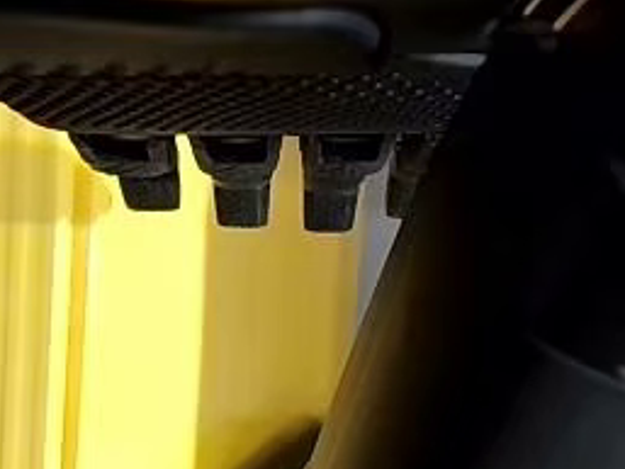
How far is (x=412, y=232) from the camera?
0.07 metres

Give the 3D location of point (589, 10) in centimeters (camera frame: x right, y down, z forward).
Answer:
(2.0, -1.6, 5.6)

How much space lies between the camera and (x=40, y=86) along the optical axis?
87mm

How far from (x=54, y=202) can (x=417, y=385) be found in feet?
0.74

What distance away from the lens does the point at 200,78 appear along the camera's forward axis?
8.0cm

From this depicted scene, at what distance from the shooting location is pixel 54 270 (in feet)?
0.86

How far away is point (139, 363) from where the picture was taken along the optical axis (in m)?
0.30

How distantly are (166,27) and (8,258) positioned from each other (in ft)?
0.76

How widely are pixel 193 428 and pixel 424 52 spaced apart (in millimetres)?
318

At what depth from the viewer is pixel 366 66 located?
70mm

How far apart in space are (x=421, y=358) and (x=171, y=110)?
0.160 feet

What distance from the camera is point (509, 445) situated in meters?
0.06

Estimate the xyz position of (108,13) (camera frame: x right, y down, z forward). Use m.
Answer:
(-0.017, -0.018, 0.062)

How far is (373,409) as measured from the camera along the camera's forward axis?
2.80 inches

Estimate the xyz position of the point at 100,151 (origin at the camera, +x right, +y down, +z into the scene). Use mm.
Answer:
(-43, -17, 149)

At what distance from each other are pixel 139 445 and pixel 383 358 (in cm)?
26.6

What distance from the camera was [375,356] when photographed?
0.236ft

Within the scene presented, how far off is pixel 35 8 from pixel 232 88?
25 mm
